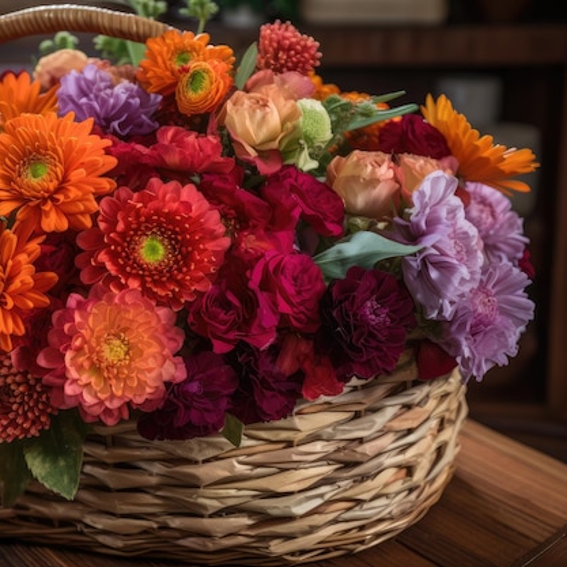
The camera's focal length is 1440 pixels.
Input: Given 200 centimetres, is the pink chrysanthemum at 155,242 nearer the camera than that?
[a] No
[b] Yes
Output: [b]
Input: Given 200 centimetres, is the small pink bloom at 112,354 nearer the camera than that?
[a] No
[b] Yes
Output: [b]
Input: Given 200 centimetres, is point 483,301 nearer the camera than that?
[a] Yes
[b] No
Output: [a]
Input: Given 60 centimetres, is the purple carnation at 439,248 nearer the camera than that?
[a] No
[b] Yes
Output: [a]
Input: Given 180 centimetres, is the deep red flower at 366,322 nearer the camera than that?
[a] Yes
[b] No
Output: [a]
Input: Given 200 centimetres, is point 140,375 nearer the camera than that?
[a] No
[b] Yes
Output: [b]
